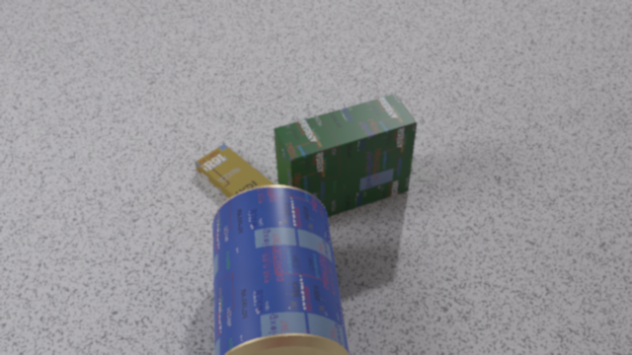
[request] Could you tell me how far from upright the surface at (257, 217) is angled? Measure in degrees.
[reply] 78
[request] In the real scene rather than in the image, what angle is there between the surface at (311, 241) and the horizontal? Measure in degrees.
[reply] 39
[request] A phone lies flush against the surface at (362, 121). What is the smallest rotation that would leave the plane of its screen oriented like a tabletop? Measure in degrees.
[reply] 0
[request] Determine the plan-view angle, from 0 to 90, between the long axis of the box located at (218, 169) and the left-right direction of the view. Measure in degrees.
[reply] 46
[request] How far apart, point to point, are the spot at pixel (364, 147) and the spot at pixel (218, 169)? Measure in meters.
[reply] 0.120
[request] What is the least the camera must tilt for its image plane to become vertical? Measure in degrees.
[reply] 48
